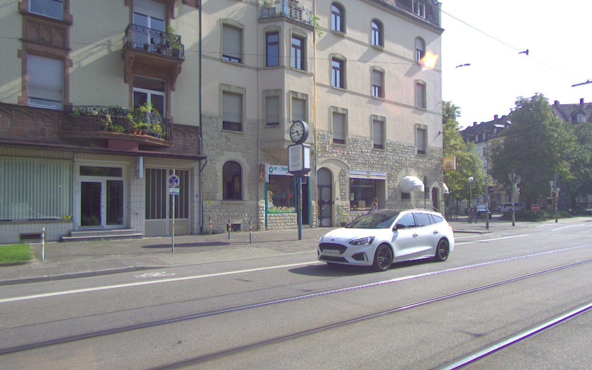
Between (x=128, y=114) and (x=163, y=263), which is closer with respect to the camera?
(x=163, y=263)

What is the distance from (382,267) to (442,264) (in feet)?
4.97

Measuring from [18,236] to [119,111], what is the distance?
5957 millimetres

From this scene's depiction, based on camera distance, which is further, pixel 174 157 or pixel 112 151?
pixel 174 157

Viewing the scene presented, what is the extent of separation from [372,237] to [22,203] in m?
13.3

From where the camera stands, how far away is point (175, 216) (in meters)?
18.1

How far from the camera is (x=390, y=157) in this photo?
91.1 ft

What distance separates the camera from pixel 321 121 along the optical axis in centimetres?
2371

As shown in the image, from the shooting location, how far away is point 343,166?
80.8 ft

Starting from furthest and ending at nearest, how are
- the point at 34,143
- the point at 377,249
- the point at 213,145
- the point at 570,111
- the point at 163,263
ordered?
1. the point at 570,111
2. the point at 213,145
3. the point at 34,143
4. the point at 163,263
5. the point at 377,249

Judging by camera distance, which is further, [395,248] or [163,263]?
[163,263]

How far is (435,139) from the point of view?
31225mm

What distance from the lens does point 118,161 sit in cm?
1688

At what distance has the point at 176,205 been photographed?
18.1 metres

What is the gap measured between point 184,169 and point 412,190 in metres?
18.2

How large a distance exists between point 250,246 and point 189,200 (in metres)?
5.82

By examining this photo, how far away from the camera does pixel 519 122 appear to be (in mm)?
42524

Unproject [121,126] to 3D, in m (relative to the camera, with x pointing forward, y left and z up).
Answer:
(16.42, 7.60, 2.42)

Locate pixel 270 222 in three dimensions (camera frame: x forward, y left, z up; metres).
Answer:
(20.95, 1.40, -1.98)

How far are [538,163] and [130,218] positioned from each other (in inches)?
1656

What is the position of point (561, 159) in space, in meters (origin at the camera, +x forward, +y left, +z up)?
(40.91, -27.97, 2.53)

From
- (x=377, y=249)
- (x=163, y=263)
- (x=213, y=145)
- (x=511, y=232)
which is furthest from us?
(x=511, y=232)

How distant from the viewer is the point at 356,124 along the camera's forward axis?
2575 centimetres
